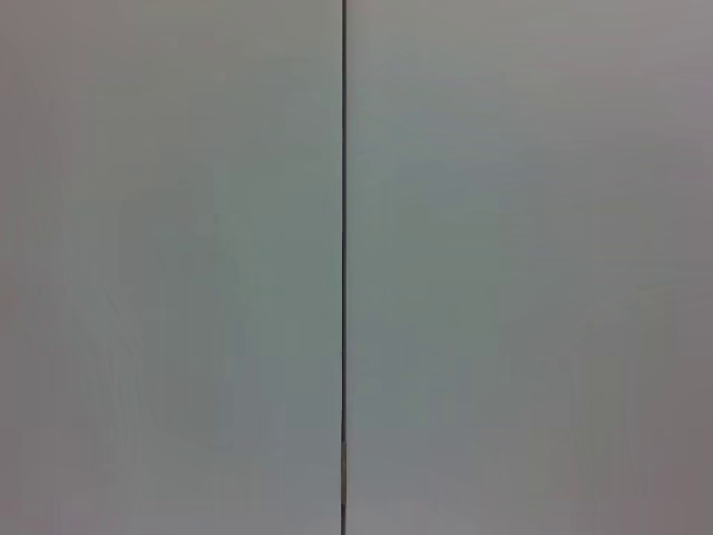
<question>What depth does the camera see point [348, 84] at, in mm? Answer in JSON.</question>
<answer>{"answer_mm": 572}</answer>
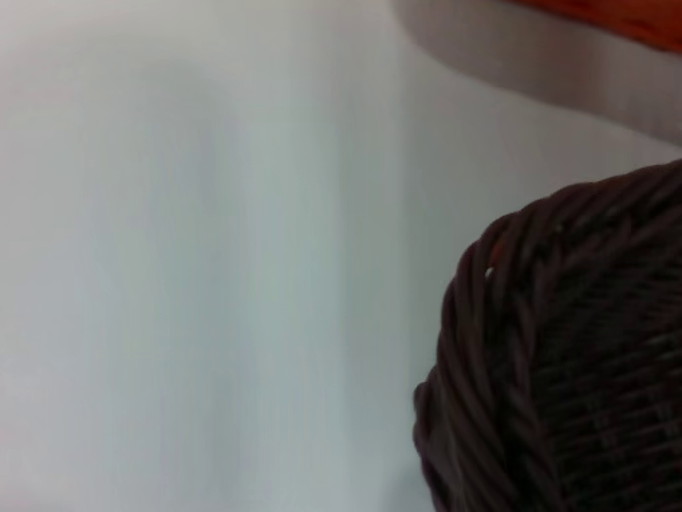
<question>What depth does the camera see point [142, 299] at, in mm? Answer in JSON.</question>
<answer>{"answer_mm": 241}</answer>
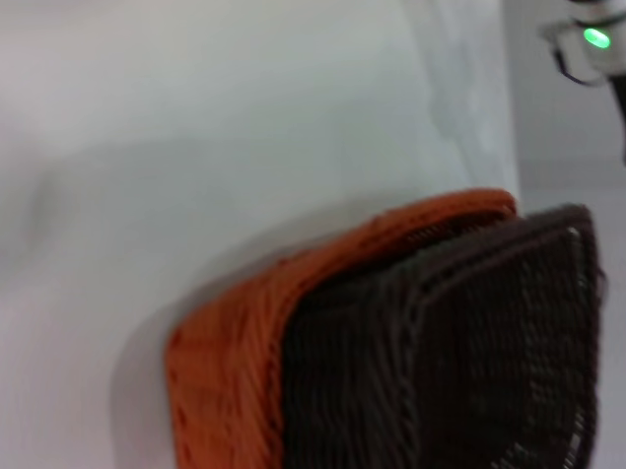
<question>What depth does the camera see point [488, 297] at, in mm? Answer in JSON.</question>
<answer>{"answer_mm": 436}</answer>
